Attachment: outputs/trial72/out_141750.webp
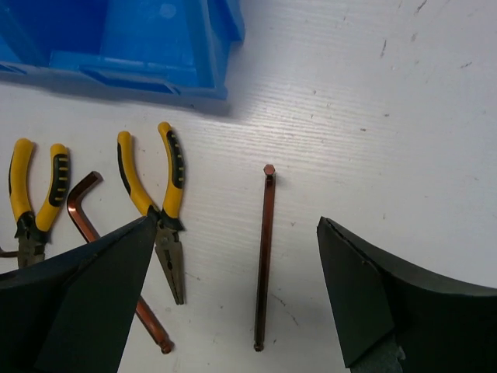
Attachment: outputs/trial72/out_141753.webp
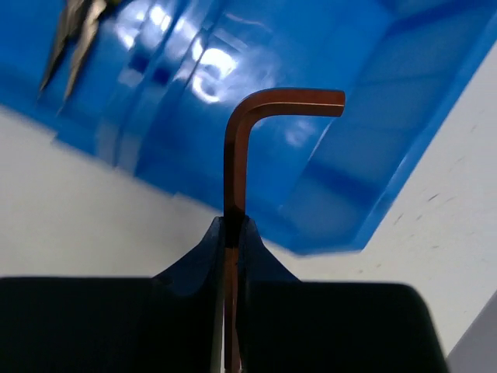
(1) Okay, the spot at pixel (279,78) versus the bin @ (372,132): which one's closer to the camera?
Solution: That's the bin @ (372,132).
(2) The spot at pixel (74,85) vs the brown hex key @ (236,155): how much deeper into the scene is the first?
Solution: About 0.110 metres.
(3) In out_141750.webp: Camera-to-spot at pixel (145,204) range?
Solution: Depth: 0.270 metres.
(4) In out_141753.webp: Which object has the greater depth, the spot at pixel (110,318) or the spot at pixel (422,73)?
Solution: I think the spot at pixel (422,73).
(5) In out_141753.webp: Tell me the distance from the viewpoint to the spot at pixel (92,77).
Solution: Somewhere near 0.229 metres.
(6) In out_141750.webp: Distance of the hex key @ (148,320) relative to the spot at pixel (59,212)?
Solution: Approximately 0.137 metres.
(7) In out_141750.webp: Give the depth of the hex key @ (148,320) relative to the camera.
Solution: Around 0.276 metres.
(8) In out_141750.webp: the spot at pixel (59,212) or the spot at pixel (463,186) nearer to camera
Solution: That would be the spot at pixel (463,186).
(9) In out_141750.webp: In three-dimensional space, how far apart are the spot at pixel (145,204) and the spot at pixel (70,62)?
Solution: Around 0.127 metres, point to point.
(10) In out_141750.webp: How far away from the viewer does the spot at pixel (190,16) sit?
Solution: The depth is 0.174 metres.
